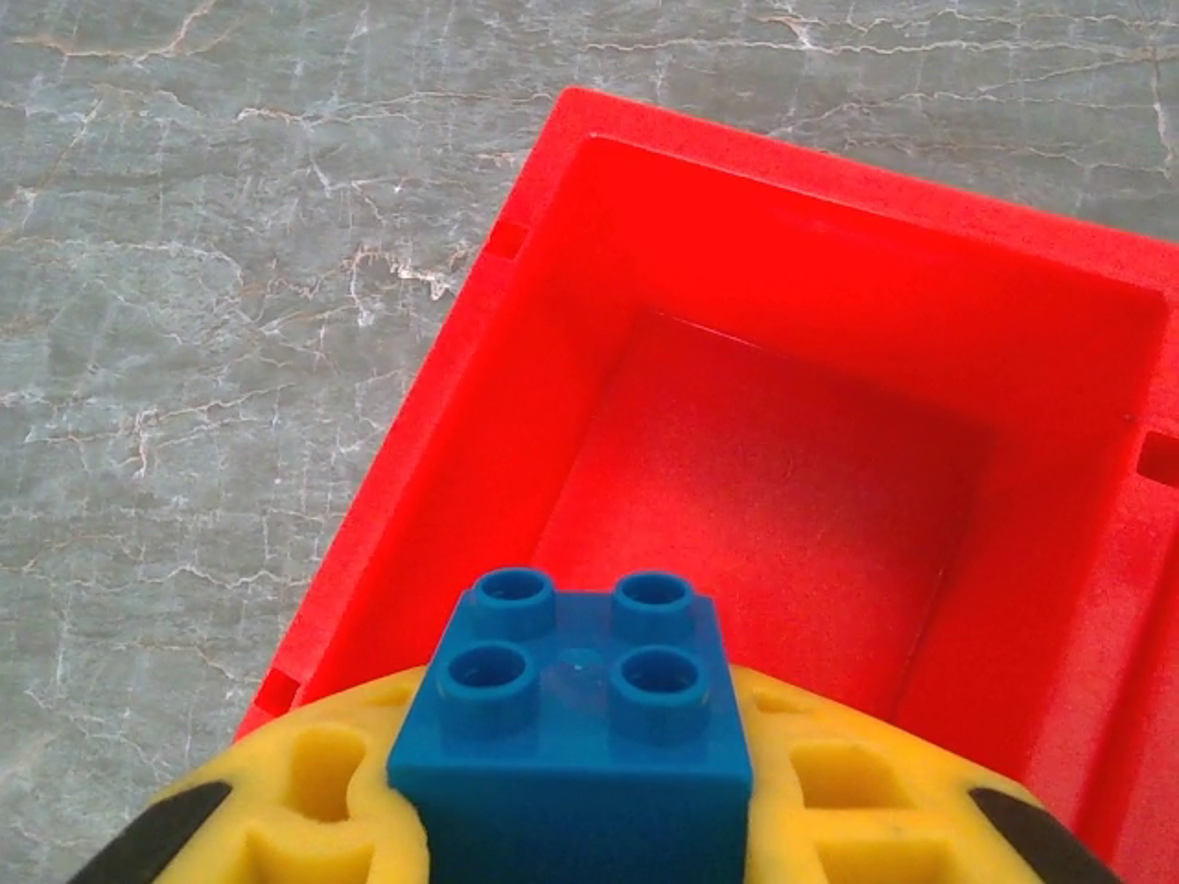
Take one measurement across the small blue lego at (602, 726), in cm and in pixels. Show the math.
Real size ≈ 3.1 cm
Opposite edges: (404, 726), (741, 726)
Size in pixels = 741 - 404 = 337 px
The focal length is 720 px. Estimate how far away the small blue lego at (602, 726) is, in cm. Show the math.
Distance from the camera = focal length × real size / size in pixels = 720 × 3.1 / 337 = 6.6 cm
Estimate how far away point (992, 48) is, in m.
0.210
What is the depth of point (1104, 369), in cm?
11.9
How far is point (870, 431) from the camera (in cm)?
18.6
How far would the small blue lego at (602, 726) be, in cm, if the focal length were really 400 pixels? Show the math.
Distance from the camera = focal length × real size / size in pixels = 400 × 3.1 / 337 = 3.7 cm
